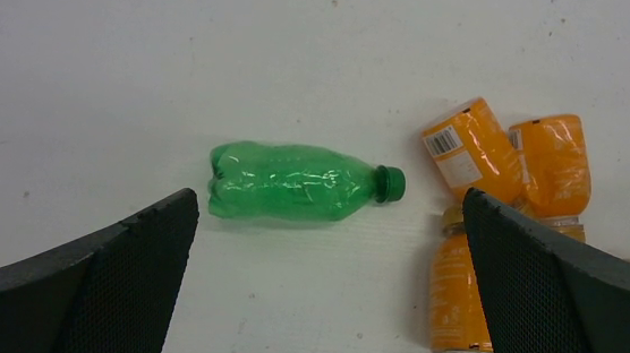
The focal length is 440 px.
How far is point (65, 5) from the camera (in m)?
0.39
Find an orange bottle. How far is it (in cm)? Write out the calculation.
Pixel: (550, 144)
Opposite edges: (524, 185), (589, 174)
Apparent size = √((589 − 524)² + (185 − 174)²) = 66 px
True size ≈ 5.5 cm
Depth = focal length × true size / apparent size = 440 × 5.5 / 66 = 36.7 cm
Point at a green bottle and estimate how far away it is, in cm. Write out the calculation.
Pixel: (286, 182)
Opposite edges: (212, 179), (405, 185)
Apparent size = √((405 − 212)² + (185 − 179)²) = 193 px
True size ≈ 15.7 cm
Depth = focal length × true size / apparent size = 440 × 15.7 / 193 = 35.8 cm
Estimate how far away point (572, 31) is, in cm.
49.1
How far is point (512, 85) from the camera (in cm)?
45.5
